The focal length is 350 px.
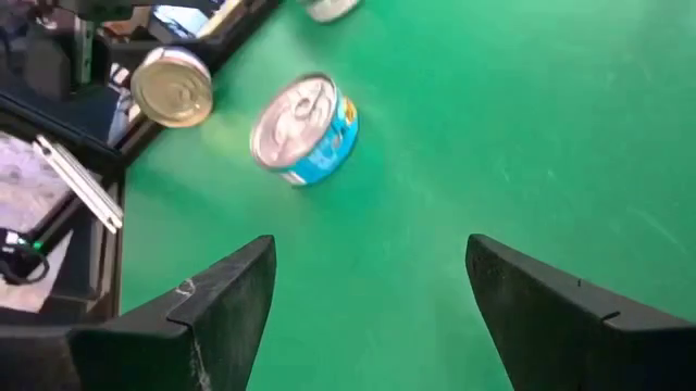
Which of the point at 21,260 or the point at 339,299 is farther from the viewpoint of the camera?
the point at 21,260

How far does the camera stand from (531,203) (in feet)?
0.575

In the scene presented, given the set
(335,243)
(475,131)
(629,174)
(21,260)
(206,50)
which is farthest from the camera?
(21,260)

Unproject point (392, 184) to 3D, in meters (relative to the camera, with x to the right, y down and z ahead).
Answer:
(0.030, -0.005, 0.229)

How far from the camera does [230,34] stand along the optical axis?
453mm

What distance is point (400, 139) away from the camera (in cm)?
24.2

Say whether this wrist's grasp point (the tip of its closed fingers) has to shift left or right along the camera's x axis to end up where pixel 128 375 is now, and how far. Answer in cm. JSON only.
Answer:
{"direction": "left", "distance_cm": 3.7}

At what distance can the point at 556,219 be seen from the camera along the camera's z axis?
166mm

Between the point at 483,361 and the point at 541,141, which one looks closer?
the point at 483,361

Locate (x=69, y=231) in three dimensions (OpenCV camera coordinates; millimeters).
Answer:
(-430, 61, 544)

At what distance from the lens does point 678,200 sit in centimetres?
14.3

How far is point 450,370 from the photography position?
0.163m

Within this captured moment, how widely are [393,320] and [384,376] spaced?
0.027m

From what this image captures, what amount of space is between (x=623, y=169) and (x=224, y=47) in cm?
45.0

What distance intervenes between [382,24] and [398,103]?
101 mm

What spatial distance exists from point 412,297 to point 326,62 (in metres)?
0.239

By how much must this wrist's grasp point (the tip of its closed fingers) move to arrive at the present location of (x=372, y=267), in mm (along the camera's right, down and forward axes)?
(5, 26, 102)

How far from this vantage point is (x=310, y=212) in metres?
0.261

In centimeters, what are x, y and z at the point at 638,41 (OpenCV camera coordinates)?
(15.0, -7.7, 17.9)

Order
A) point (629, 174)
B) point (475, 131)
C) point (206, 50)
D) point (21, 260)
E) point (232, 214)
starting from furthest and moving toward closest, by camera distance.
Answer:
point (21, 260)
point (206, 50)
point (232, 214)
point (475, 131)
point (629, 174)

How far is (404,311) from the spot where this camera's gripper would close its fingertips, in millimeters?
93

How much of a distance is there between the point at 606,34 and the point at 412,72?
0.118 meters

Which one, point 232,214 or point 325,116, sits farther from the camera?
point 232,214

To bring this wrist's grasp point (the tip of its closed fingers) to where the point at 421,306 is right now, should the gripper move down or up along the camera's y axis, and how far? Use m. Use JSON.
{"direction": "down", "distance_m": 0.041}

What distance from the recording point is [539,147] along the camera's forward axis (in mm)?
185

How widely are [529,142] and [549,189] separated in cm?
3.0

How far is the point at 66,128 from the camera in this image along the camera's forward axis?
0.454 meters
